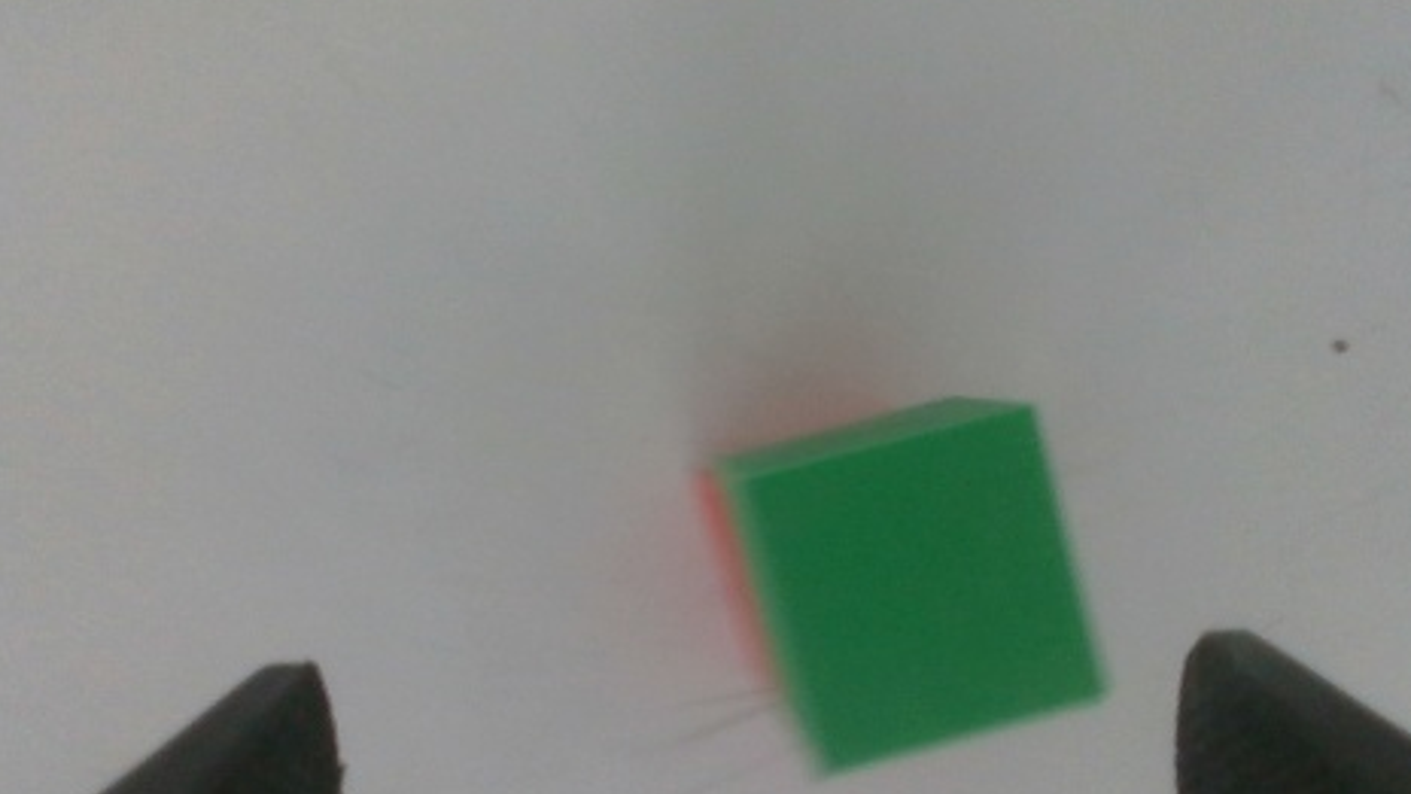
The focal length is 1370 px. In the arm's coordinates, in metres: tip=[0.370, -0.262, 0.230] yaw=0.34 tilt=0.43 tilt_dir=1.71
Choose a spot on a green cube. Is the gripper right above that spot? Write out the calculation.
Green cube: pixel (919, 582)
Going straight down, the gripper lands at: (681, 571)
Offset right in the picture ≈ 0.031 m
Offset up in the picture ≈ 0.005 m
Picture right, in the arm's axes = (cos(yaw), sin(yaw)) = (cos(0.34), sin(0.34)) = (0.943, 0.333)
Picture up, in the arm's axes = (-sin(yaw), cos(yaw)) = (-0.333, 0.943)
Move = offset right × picture right + offset up × picture up = 0.031 × (0.943, 0.333) + 0.005 × (-0.333, 0.943) = (0.028, 0.015) m
New position = tip + move = (0.370, -0.262) + (0.028, 0.015) = (0.398, -0.247) m
Length of the move = √(0.028² + 0.015²) = 0.032 m
Lined up (within 0.02 m)? 0.032 ≥ 0.02, so no
